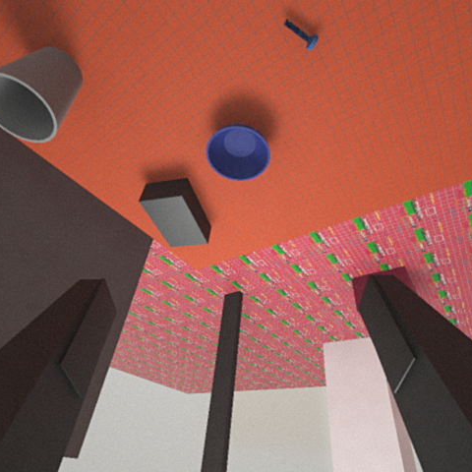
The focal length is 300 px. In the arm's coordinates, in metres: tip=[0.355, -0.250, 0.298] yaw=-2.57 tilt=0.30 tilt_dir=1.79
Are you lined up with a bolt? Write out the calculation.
Bolt: at (302, 34)
Going straight down, the gripper lands at: (267, 10)
Offset right in the image ≈ 0.036 m
Offset up in the image ≈ -0.017 m
Image right, in the arm's axes = (cos(yaw), sin(yaw)) = (cos(-2.57), sin(-2.57)) = (-0.841, -0.541)
Image up, in the arm's axes = (-sin(yaw), cos(yaw)) = (0.541, -0.841)
Move = offset right × image right + offset up × image up = 0.036 × (-0.841, -0.541) + (-0.017) × (0.541, -0.841) = (-0.039, -0.005) m
New position = tip + move = (0.355, -0.250) + (-0.039, -0.005) = (0.316, -0.255) m
Distance to move = √((-0.039)² + (-0.005)²) = 0.039 m
Lined up (within 0.02 m)? 0.039 ≥ 0.02, so no
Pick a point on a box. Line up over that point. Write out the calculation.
Box: at (176, 212)
Going straight down, the gripper lands at: (267, 10)
Offset right in the image ≈ -0.122 m
Offset up in the image ≈ -0.254 m
Image right, in the arm's axes = (cos(yaw), sin(yaw)) = (cos(-2.57), sin(-2.57)) = (-0.841, -0.541)
Image up, in the arm's axes = (-sin(yaw), cos(yaw)) = (0.541, -0.841)
Move = offset right × image right + offset up × image up = -0.122 × (-0.841, -0.541) + (-0.254) × (0.541, -0.841) = (-0.035, 0.280) m
New position = tip + move = (0.355, -0.250) + (-0.035, 0.280) = (0.320, 0.030) m
Distance to move = √((-0.035)² + 0.280²) = 0.282 m
Lined up already (within 0.02 m)? 0.282 ≥ 0.02, so no
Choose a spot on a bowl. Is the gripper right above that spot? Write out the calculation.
Bowl: at (238, 152)
Going straight down, the gripper lands at: (267, 10)
Offset right in the image ≈ -0.028 m
Offset up in the image ≈ -0.163 m
Image right, in the arm's axes = (cos(yaw), sin(yaw)) = (cos(-2.57), sin(-2.57)) = (-0.841, -0.541)
Image up, in the arm's axes = (-sin(yaw), cos(yaw)) = (0.541, -0.841)
Move = offset right × image right + offset up × image up = -0.028 × (-0.841, -0.541) + (-0.163) × (0.541, -0.841) = (-0.065, 0.152) m
New position = tip + move = (0.355, -0.250) + (-0.065, 0.152) = (0.290, -0.098) m
Distance to move = √((-0.065)² + 0.152²) = 0.165 m
Lined up (within 0.02 m)? 0.165 ≥ 0.02, so no
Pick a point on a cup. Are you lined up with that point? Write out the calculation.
Cup: at (23, 104)
Going straight down, the gripper lands at: (267, 10)
Offset right in the image ≈ -0.264 m
Offset up in the image ≈ -0.080 m
Image right, in the arm's axes = (cos(yaw), sin(yaw)) = (cos(-2.57), sin(-2.57)) = (-0.841, -0.541)
Image up, in the arm's axes = (-sin(yaw), cos(yaw)) = (0.541, -0.841)
Move = offset right × image right + offset up × image up = -0.264 × (-0.841, -0.541) + (-0.080) × (0.541, -0.841) = (0.179, 0.210) m
New position = tip + move = (0.355, -0.250) + (0.179, 0.210) = (0.534, -0.040) m
Distance to move = √(0.179² + 0.210²) = 0.276 m
Lined up (within 0.02 m)? 0.276 ≥ 0.02, so no
